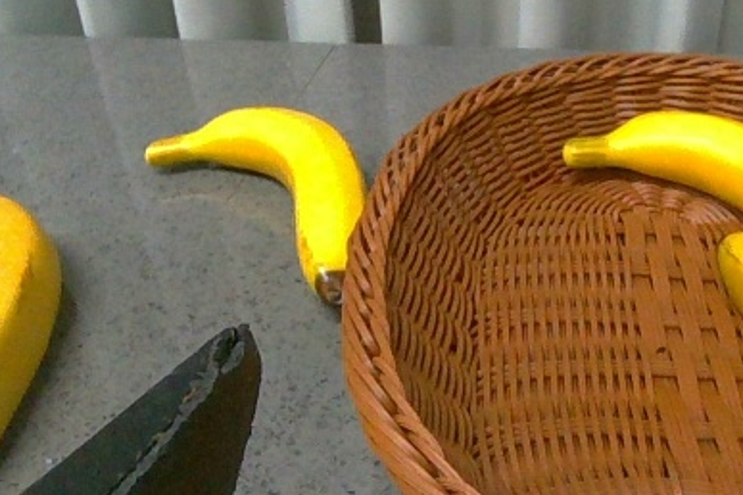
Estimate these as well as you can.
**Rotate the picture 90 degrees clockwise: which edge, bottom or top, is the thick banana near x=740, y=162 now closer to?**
bottom

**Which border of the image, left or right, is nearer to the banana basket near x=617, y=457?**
right

